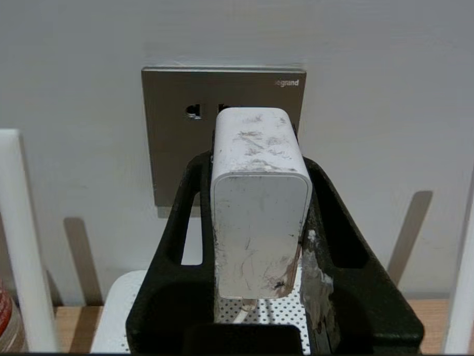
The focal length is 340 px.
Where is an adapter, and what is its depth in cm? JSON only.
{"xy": [260, 205], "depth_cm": 9.9}
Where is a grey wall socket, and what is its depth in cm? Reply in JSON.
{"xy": [178, 149], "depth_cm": 20.3}
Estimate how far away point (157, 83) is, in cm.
18.2
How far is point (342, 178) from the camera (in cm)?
22.4
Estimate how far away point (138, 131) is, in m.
0.204
